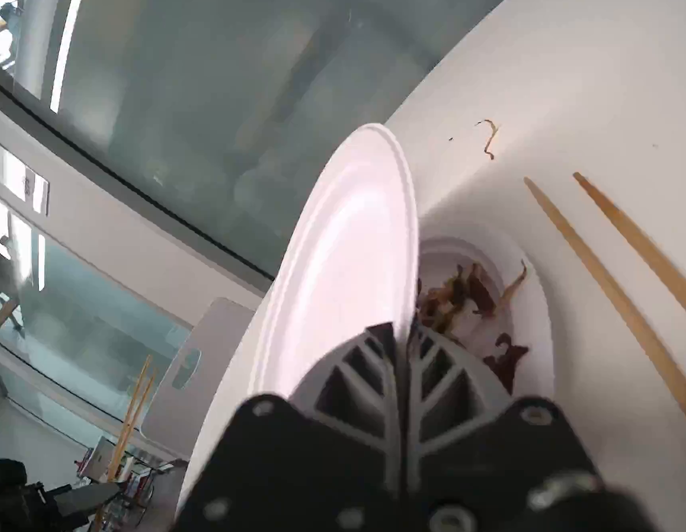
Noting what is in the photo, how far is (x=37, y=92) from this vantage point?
111.1 centimetres

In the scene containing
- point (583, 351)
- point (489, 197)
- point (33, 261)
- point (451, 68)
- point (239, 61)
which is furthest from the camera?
point (33, 261)

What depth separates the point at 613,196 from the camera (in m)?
0.153

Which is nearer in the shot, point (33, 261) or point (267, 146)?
point (267, 146)

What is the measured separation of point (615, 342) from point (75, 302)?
8.407ft

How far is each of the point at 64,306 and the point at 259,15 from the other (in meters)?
2.176

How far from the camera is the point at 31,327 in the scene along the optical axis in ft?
8.982

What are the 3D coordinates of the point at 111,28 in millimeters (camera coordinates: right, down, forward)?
(-605, -590, 901)

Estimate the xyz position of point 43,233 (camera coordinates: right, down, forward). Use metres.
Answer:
(-1.235, -0.112, 1.543)

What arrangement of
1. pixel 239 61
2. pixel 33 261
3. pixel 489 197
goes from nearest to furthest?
pixel 489 197 → pixel 239 61 → pixel 33 261

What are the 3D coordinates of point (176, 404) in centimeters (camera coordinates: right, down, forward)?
(-43.8, 36.3, 104.4)

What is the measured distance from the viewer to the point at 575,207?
0.173m

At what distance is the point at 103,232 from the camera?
1398mm

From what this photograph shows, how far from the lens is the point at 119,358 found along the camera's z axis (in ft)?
8.369

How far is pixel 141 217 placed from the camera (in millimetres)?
1275

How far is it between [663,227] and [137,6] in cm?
112.7

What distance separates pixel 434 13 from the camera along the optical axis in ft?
2.302

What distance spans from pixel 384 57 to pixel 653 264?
0.815 m

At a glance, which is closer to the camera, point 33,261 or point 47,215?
point 47,215

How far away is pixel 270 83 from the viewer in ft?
2.984

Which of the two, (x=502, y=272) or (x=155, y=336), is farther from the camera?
(x=155, y=336)

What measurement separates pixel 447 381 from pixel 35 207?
182.3 cm

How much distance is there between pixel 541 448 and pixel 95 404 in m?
4.603
